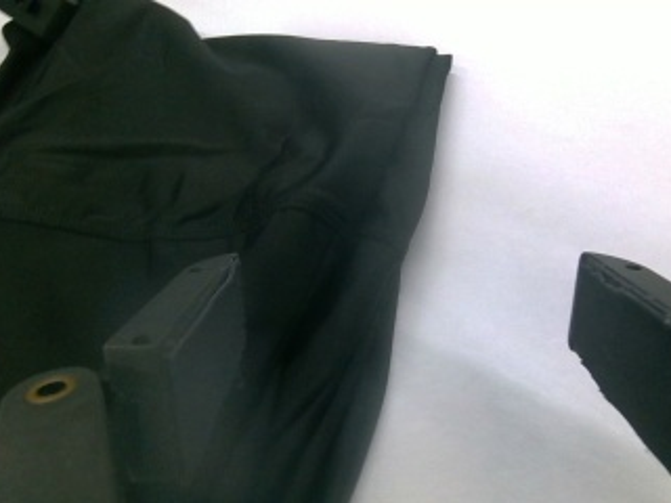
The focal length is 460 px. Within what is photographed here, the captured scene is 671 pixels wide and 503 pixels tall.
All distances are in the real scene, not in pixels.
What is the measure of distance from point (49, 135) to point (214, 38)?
0.092m

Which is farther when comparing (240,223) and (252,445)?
(240,223)

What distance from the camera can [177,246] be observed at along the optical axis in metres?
0.175

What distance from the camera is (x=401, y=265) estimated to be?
0.160 meters

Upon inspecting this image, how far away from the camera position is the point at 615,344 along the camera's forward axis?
80 millimetres

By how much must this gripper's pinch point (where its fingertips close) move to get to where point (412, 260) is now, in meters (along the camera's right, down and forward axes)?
(0.011, -0.003, 0.049)

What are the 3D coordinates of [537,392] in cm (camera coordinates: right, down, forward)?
(5.9, 4.1, 12.9)

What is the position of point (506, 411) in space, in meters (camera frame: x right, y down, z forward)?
(0.049, 0.046, 0.127)

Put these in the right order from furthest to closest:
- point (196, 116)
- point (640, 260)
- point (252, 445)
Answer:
point (196, 116), point (640, 260), point (252, 445)

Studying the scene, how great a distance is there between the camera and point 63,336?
0.161m

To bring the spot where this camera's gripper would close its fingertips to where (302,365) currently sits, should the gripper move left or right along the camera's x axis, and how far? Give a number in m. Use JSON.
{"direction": "left", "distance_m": 0.026}

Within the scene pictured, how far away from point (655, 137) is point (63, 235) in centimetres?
23.8

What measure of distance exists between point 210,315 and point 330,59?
0.551 ft

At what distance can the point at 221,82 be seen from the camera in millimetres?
215

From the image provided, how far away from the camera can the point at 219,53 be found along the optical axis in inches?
9.16

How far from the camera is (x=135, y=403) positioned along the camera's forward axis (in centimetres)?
6.2

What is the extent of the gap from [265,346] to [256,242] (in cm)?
4.7

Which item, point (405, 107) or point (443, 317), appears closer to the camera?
point (443, 317)

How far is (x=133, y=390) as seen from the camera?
0.062 m

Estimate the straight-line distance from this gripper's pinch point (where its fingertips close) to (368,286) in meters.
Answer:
0.037

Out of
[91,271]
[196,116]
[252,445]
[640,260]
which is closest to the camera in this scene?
[252,445]

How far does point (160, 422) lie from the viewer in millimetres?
62

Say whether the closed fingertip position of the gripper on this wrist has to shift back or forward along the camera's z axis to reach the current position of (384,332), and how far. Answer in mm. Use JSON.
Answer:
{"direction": "forward", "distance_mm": 25}

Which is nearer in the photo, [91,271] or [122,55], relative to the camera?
[91,271]

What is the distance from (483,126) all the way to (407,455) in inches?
5.34

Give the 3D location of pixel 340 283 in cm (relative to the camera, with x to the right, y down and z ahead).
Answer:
(0.2, 1.1, 15.2)

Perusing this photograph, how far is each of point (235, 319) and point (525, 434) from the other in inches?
3.44
